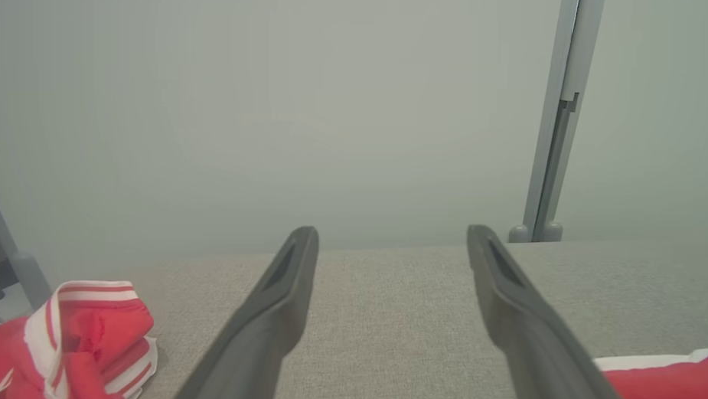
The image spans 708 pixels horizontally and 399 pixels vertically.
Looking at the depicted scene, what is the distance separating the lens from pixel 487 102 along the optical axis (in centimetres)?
63.6

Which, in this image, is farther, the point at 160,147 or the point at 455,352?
the point at 160,147

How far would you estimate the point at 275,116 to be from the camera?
0.65 meters

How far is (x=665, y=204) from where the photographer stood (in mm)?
713

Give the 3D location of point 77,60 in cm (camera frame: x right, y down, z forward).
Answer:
(-41.3, -20.8, 60.6)

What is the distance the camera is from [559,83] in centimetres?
62.5

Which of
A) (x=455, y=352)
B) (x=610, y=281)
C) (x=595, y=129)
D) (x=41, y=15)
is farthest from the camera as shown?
(x=595, y=129)

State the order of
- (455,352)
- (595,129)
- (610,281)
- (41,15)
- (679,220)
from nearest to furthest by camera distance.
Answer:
(455,352) → (610,281) → (41,15) → (595,129) → (679,220)

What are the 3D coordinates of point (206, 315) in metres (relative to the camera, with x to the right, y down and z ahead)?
(-0.132, 0.105, 0.350)

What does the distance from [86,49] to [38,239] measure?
1.208 feet

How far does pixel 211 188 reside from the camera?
0.70 metres

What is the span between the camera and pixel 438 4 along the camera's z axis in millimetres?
577

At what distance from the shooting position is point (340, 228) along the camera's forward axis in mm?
732

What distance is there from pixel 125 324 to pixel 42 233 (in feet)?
1.98

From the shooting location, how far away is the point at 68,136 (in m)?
0.65

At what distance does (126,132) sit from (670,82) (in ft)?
3.10

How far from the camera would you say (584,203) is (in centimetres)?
72.2

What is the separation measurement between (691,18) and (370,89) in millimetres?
564

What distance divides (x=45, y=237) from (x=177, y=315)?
54.3 cm

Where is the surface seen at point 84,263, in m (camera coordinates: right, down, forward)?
(-0.504, 0.122, 0.752)

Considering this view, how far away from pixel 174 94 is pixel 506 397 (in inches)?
24.62

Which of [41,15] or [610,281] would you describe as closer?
[610,281]
